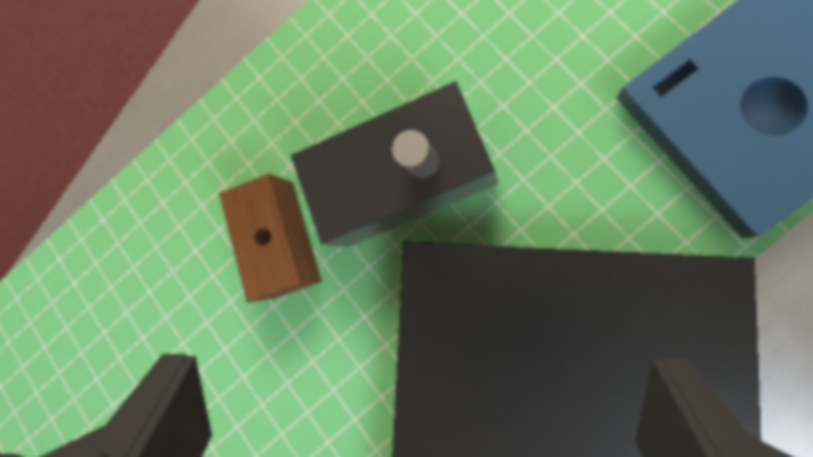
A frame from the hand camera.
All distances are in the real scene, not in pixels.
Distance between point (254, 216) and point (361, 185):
0.06 m
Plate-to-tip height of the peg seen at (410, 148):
0.03 m
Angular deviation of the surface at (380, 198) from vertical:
90°
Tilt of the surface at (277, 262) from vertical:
90°
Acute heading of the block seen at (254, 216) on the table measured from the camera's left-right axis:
71°
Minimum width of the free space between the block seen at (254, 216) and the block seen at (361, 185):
0.02 m
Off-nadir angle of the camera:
12°
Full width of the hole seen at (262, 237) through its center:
0.01 m
